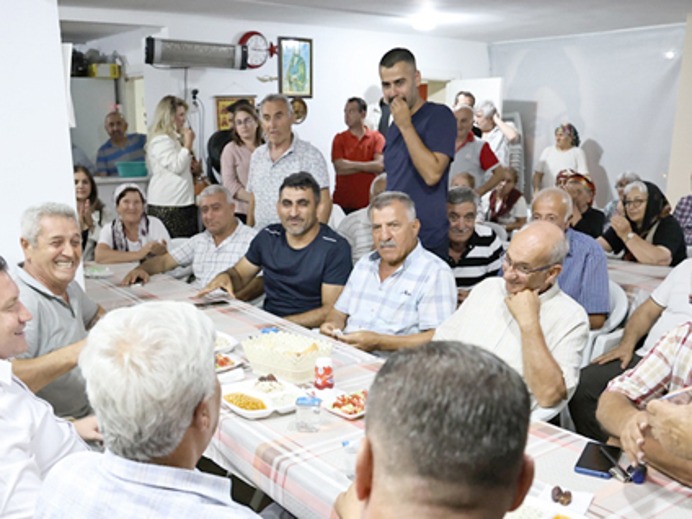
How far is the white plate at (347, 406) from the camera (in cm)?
199.7
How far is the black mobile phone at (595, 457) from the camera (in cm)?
161.3
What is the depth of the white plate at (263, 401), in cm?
196.9
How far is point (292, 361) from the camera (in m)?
2.182
